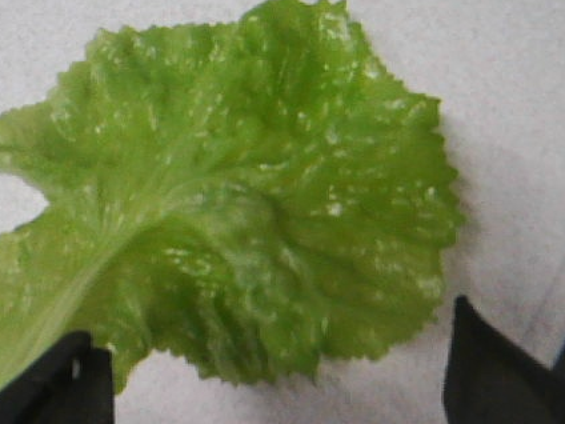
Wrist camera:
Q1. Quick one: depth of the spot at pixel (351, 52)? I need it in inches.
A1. 7.5 in

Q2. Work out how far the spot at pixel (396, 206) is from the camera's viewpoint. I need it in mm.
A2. 174 mm

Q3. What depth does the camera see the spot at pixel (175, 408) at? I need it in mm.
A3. 184 mm

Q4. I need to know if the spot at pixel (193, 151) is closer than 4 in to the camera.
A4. no

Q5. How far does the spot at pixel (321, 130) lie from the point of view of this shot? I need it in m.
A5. 0.183 m

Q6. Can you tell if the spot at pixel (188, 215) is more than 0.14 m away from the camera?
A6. yes

